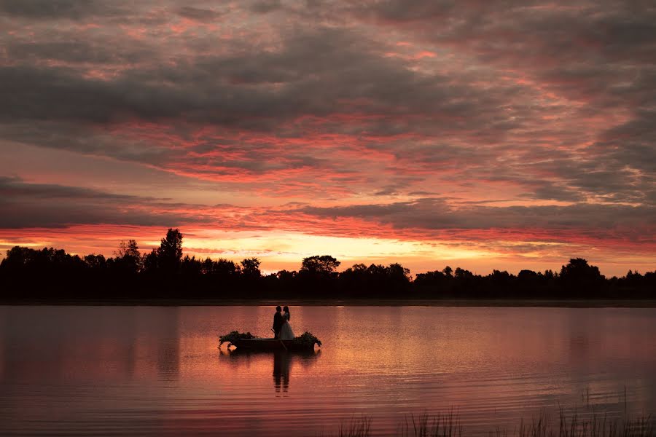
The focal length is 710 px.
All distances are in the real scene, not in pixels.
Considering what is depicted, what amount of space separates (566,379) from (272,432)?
17766 mm

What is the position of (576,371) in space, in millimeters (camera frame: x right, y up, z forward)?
(12365, -7622, 35031)

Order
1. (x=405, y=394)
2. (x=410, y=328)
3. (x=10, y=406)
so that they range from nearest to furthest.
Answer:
(x=10, y=406), (x=405, y=394), (x=410, y=328)

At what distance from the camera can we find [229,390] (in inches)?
1051

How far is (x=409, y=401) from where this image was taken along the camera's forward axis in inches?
961

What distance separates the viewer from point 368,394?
26.2 m

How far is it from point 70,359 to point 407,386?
63.8 ft

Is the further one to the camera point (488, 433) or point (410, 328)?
point (410, 328)

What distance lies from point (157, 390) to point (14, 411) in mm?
6061

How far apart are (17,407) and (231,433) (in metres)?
8.14

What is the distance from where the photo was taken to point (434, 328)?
249 feet

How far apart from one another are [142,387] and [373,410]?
32.5 feet

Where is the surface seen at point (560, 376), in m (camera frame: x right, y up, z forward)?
(10.74, -7.33, 32.62)

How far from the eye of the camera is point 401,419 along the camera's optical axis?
2069cm

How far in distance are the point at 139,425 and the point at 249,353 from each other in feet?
72.6

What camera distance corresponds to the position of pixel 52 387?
88.8 feet

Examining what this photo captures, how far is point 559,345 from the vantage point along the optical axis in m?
52.8

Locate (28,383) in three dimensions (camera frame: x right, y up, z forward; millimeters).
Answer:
(-11973, -6606, 28219)

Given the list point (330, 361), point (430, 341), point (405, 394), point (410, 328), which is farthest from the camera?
point (410, 328)

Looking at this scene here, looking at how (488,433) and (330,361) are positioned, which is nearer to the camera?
(488,433)

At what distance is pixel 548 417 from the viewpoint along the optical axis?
21.2 metres

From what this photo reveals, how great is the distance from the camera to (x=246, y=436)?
18.0m

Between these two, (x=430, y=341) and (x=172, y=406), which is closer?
(x=172, y=406)
